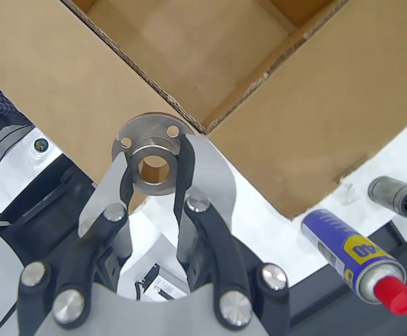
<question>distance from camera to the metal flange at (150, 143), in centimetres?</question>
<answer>The camera is 12.3 cm from the metal flange at (150, 143).</answer>
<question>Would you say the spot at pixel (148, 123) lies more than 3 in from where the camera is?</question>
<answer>Yes.</answer>
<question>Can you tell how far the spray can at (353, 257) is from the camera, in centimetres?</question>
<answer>About 32.1 cm.</answer>
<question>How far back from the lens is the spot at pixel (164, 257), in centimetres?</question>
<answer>That's 113.5 cm.</answer>
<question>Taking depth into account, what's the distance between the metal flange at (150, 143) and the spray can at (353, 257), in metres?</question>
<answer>Around 0.328 m.</answer>
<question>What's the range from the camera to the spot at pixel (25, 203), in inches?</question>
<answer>Its depth is about 27.2 in.</answer>
